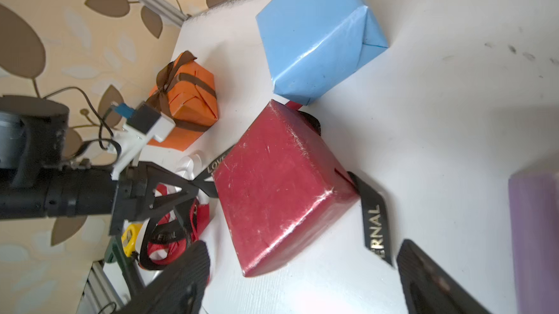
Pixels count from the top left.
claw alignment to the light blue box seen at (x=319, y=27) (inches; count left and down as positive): -0.8, -3.1
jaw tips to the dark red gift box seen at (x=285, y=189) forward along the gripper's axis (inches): 4.1
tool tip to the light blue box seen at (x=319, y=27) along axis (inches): 8.0
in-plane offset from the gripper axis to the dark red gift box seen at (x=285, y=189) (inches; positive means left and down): 0.6, 2.2
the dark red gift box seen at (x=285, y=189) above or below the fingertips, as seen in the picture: above
